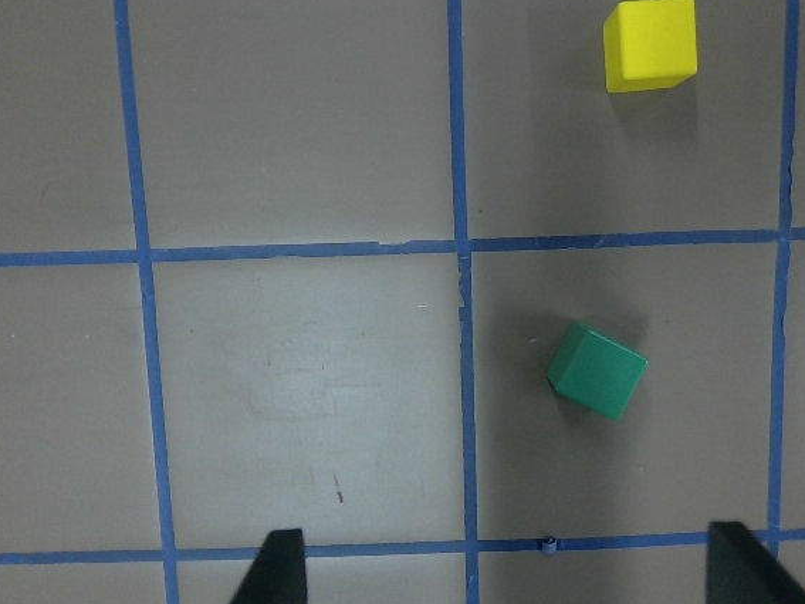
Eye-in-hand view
What's the left-right and up-down distance between where the gripper is pointing and the yellow cube at (649, 34)? Give it in inches. Round it.
Answer:
5 inches right, 8 inches up
how much further does the gripper need to advance to be level with the green cube at (595, 371)
Give it in inches. Round it.
Answer:
12 inches
How deep is the yellow cube at (649, 34) relative to the fingertips, in the gripper's pointing direction? Give it in inches. Round it.
Answer:
12 inches
Q: lateral offset of the green cube at (595, 371) from the end effector's fingertips. Give it in inches. Round it.
Answer:
3 inches right
